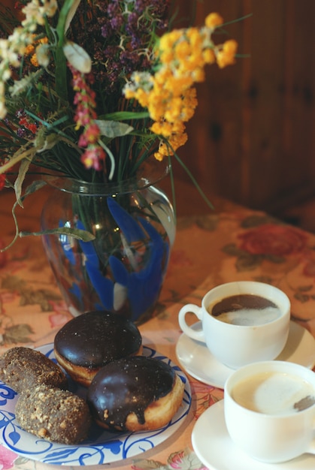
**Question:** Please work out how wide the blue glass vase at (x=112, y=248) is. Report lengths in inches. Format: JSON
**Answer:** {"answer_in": 6.3}

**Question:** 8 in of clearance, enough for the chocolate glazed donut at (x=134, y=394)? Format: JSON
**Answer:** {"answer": true}

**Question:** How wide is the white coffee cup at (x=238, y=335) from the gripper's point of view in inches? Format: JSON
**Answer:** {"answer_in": 3.4}

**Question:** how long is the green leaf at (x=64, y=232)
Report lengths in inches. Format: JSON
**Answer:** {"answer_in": 3.1}

